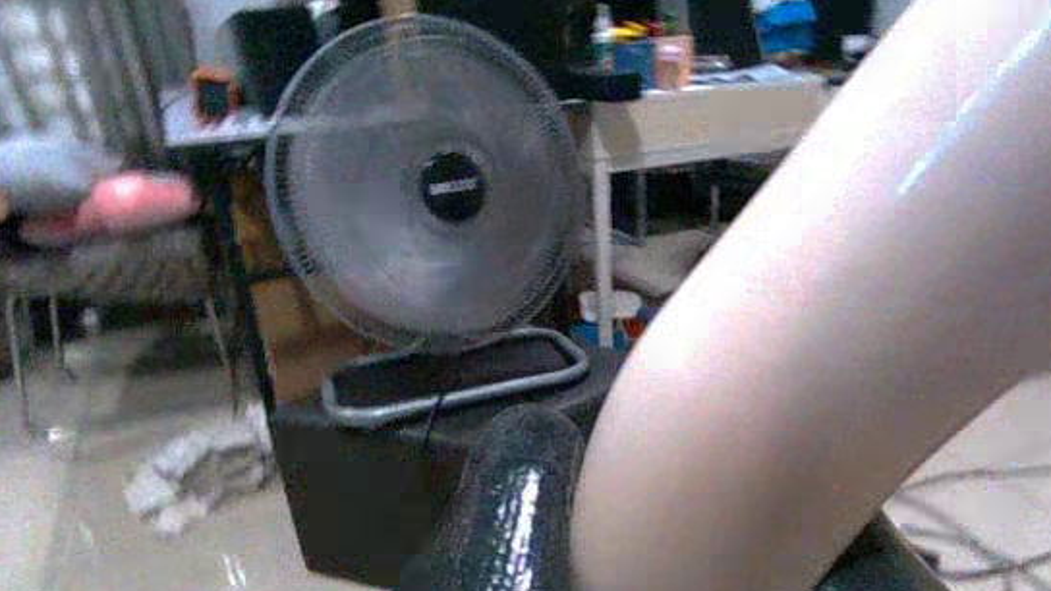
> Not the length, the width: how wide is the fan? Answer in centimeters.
Probably around 39.4 centimeters.
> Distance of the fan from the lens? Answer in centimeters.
It's 98.4 centimeters away.
